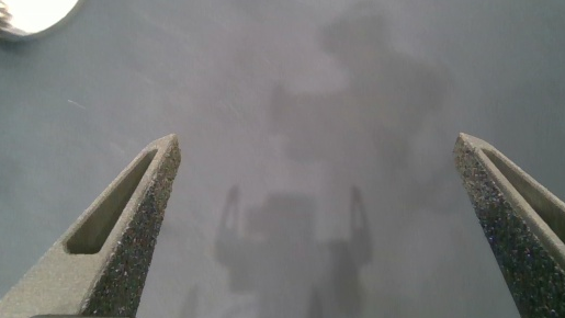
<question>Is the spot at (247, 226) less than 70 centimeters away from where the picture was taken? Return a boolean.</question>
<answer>true</answer>
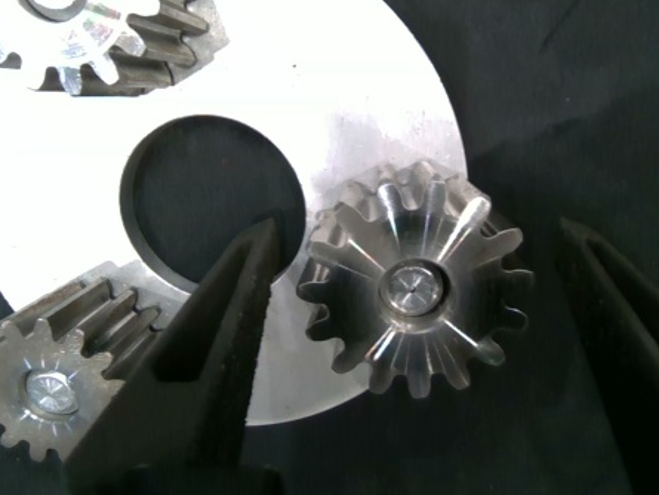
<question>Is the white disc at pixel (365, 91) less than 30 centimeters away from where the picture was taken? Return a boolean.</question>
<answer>true</answer>
